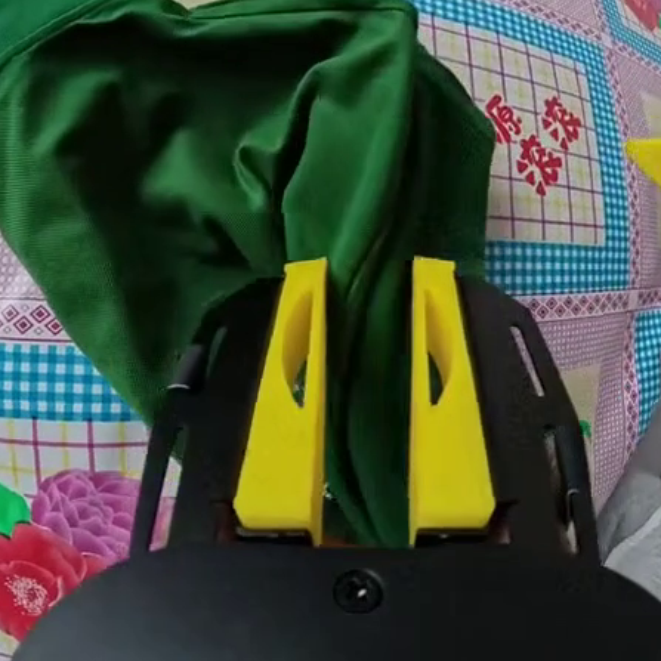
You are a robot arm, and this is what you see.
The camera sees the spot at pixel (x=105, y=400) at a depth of nineteen centimetres.
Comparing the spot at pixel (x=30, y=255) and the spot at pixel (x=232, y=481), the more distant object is the spot at pixel (x=30, y=255).
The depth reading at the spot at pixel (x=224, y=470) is seven centimetres.
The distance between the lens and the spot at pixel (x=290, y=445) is eight centimetres.
